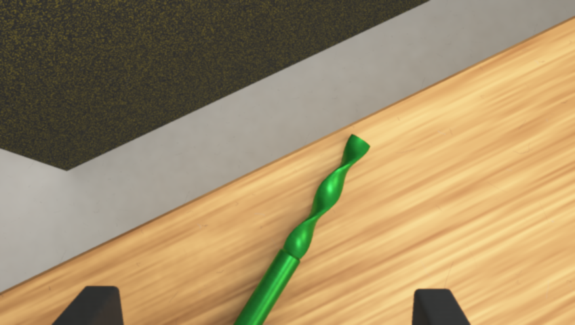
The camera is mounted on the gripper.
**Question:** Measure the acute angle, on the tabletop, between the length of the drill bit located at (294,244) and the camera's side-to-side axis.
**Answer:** around 58 degrees

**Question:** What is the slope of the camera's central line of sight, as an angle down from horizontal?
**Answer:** around 78 degrees

